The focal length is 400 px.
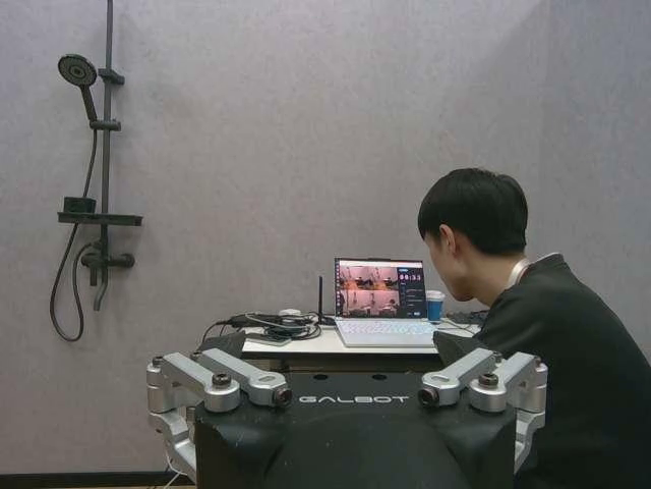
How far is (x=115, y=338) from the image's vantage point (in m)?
1.635

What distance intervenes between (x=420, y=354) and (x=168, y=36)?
61.11 inches

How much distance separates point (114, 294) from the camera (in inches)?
64.08

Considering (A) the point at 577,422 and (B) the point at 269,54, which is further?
(B) the point at 269,54

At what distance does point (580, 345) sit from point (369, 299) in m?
0.941

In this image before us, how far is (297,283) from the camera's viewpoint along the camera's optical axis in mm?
1694

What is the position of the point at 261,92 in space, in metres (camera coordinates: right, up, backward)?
(-0.249, 0.640, -1.650)

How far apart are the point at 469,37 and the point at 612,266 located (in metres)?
1.101

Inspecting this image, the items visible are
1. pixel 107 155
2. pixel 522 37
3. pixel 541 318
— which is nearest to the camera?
pixel 541 318

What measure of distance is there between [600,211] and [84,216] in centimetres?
188.9

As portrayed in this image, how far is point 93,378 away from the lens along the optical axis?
163.3 cm

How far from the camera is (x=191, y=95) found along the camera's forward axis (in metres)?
1.625

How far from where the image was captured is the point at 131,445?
1.659m

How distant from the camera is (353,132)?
1.690 meters

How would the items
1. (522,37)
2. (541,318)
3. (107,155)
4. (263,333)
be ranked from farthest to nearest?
(522,37) → (107,155) → (263,333) → (541,318)

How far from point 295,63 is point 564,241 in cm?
132.0

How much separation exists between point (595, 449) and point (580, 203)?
1.203 metres

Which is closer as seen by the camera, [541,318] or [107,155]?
[541,318]

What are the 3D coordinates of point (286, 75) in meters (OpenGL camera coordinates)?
(-0.148, 0.711, -1.656)

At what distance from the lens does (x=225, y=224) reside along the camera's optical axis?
1.658 meters

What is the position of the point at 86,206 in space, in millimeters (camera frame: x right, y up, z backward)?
(-902, 154, -1517)

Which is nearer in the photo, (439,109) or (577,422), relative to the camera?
(577,422)

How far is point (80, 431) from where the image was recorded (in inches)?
64.46
